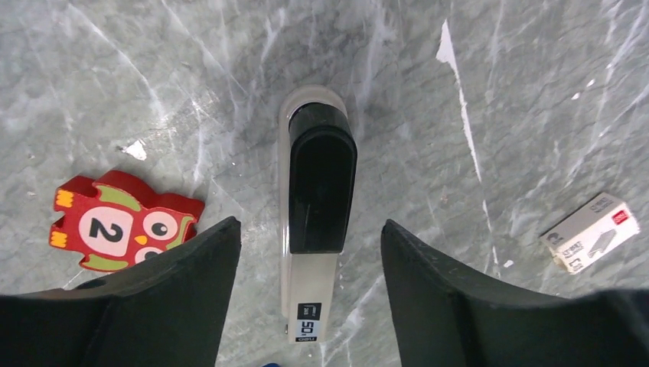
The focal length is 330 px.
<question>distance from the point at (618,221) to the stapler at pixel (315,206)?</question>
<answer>21.4 centimetres</answer>
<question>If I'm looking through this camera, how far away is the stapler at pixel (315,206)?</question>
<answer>14.0 centimetres</answer>
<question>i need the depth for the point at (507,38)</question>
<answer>18.1 centimetres</answer>
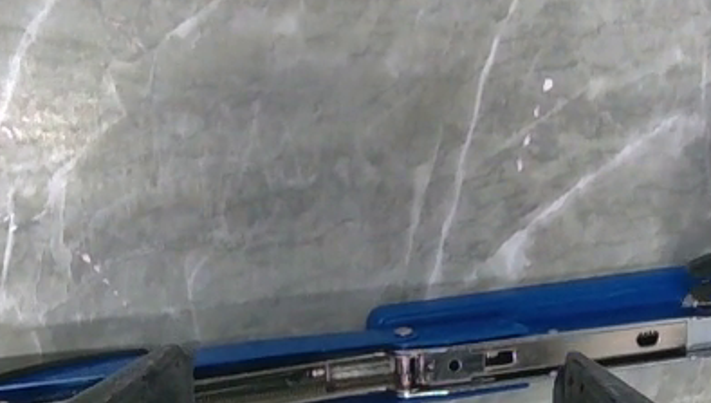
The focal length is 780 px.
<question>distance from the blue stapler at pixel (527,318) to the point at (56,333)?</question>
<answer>15.1 centimetres</answer>
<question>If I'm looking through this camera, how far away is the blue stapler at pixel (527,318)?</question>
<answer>25.9 centimetres</answer>
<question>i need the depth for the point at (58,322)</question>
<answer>24.4 centimetres</answer>
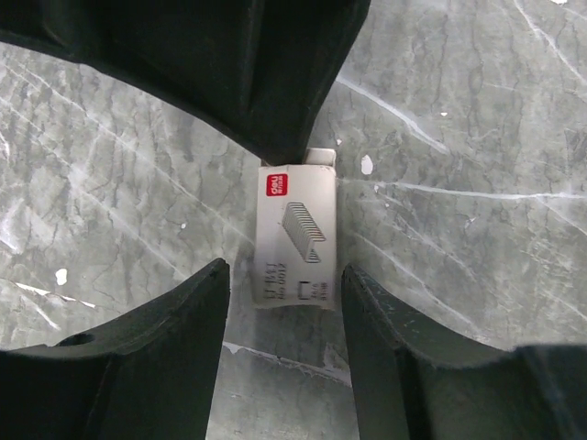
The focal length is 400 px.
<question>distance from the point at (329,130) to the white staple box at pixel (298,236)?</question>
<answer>5.2 centimetres</answer>
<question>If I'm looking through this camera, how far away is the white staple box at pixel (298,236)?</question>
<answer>14.4 centimetres</answer>
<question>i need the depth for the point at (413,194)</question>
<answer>15.9 centimetres</answer>
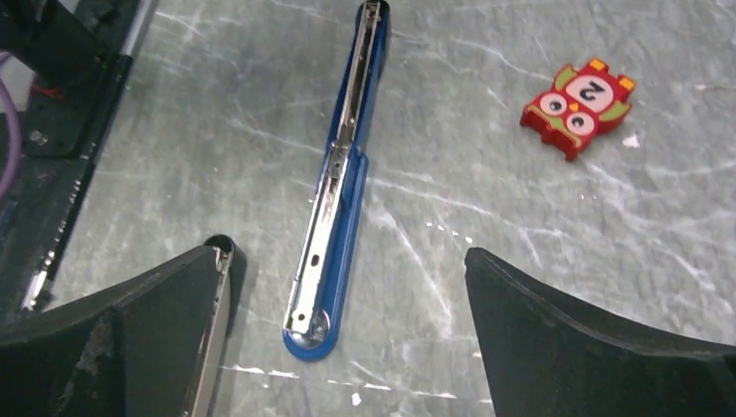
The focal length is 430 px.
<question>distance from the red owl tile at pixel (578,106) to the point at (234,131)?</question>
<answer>27.0 centimetres</answer>
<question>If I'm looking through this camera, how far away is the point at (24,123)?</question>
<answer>39.3 centimetres</answer>
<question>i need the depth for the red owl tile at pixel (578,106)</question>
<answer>30.5 centimetres</answer>
